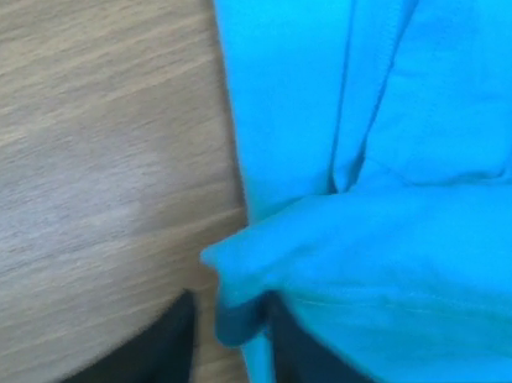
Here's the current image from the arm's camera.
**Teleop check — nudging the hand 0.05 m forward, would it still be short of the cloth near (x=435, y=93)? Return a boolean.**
True

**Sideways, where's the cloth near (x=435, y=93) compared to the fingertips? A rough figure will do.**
Something like 7 cm right.

